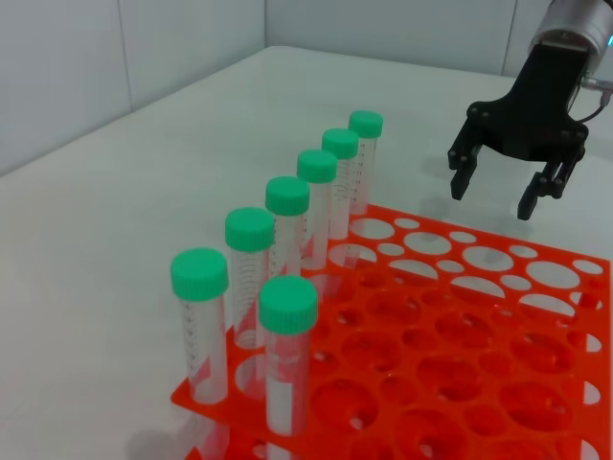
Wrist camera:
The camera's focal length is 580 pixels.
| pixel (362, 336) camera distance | 292 mm. |
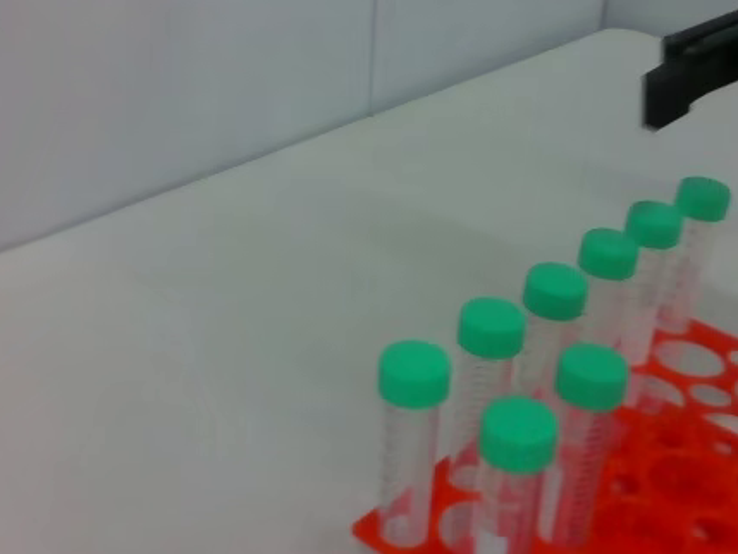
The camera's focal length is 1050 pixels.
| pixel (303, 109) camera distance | 735 mm. |
